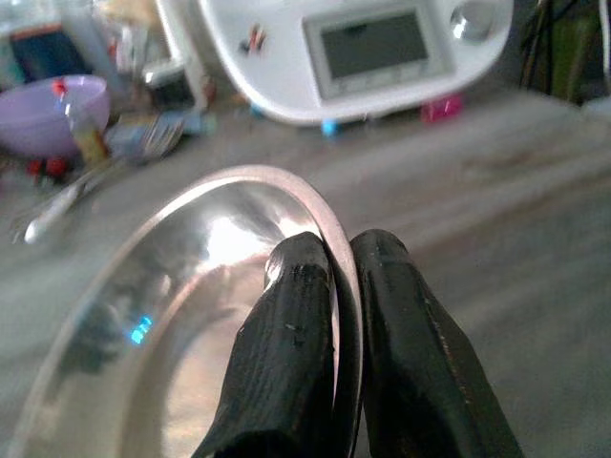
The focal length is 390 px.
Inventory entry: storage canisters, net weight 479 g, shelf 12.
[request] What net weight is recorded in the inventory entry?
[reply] The recorded net weight is 479 g.
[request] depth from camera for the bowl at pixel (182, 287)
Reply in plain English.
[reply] Along the camera's viewing axis, the bowl at pixel (182, 287) is 17.6 cm out.
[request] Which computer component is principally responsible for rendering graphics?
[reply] The graphics processing unit (GPU)
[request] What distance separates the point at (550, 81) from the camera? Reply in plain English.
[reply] The point at (550, 81) sits 57.8 cm from the camera.
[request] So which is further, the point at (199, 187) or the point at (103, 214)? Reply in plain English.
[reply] Comparing the point at (199, 187) with the point at (103, 214), the object at greater depth is the point at (103, 214).
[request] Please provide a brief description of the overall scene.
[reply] Two black gripper fingers hold the rim of a shiny, round vessel above a greyish surface with a wood-like pattern. A white device with a rectangular display and a round knob stands behind it. Further items, including a purple bowl and a bottle with a red top, are blurred at the left.
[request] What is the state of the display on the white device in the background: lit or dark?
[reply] Dark, apparently off
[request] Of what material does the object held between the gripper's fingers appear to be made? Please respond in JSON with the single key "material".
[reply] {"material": "metal"}
